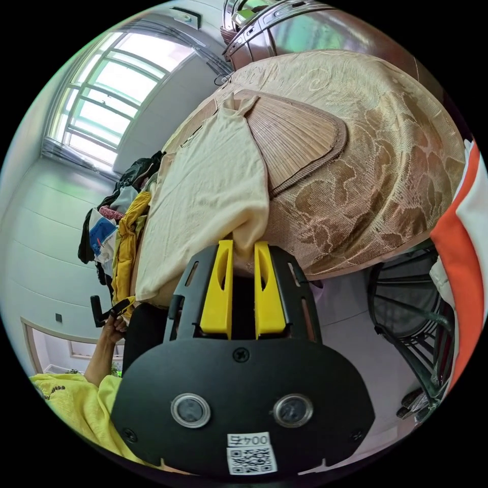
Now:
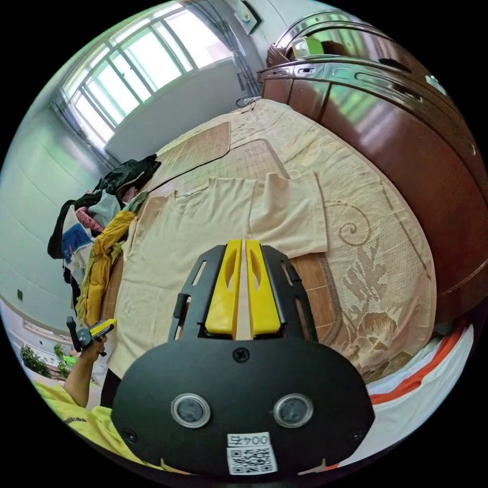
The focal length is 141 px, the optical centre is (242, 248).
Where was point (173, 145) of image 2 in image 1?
[173, 137]
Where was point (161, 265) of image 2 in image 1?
[174, 198]
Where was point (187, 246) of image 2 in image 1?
[194, 170]
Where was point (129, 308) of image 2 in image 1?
[150, 255]
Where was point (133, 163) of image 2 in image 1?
[142, 160]
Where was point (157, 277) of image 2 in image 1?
[171, 208]
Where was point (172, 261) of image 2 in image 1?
[182, 188]
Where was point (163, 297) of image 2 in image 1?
[176, 217]
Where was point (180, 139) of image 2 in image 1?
[177, 131]
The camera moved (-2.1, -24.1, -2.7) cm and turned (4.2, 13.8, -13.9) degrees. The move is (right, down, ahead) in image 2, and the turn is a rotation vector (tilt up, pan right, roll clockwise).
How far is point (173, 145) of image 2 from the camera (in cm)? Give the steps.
Same point in image 1: (173, 137)
Lens distortion: too large to triangulate
Depth ≈ 99.0 cm
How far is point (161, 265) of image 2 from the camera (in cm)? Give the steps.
Same point in image 1: (174, 198)
Lens distortion: too large to triangulate
Depth ≈ 38.7 cm
